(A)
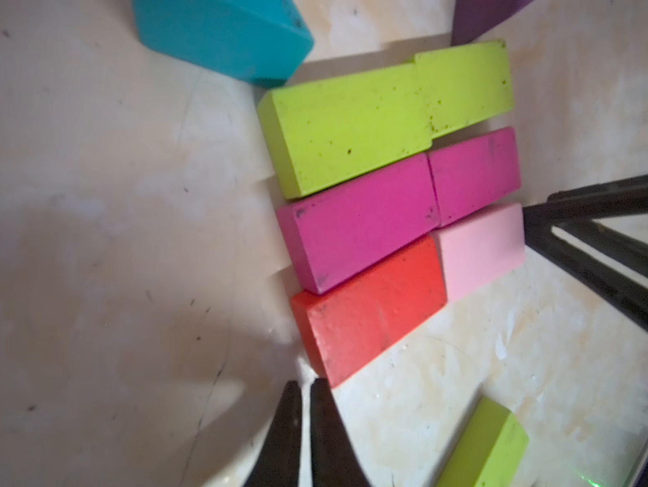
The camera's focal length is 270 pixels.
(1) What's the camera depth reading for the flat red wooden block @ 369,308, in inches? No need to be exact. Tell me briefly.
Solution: Roughly 4 inches from the viewpoint.
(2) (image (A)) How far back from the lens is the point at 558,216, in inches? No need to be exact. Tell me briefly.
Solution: Maybe 5 inches.
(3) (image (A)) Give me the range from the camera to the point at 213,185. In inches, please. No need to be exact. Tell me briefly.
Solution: 3 inches.
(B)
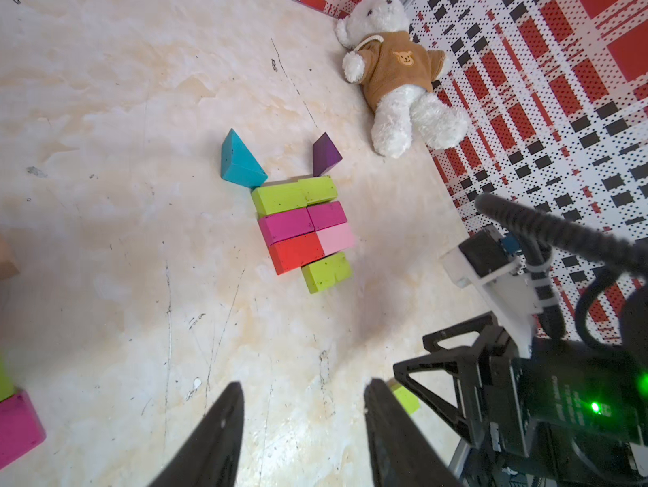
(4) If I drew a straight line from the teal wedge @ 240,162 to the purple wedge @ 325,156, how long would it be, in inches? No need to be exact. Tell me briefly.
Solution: Roughly 5 inches.
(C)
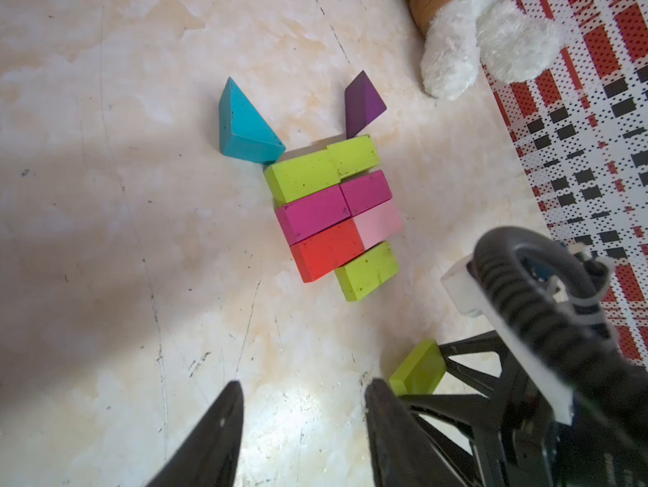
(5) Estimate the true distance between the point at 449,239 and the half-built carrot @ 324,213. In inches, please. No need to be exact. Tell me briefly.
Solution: Looks like 7 inches.
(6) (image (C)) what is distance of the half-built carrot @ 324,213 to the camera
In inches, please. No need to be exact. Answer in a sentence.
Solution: It's roughly 9 inches from the lens.
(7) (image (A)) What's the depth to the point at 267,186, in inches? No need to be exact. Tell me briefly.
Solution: Approximately 4 inches.
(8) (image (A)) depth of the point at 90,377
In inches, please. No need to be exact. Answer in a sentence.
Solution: Its depth is about 3 inches.
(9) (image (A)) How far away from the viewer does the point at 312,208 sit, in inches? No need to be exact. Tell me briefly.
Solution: Looks like 3 inches.
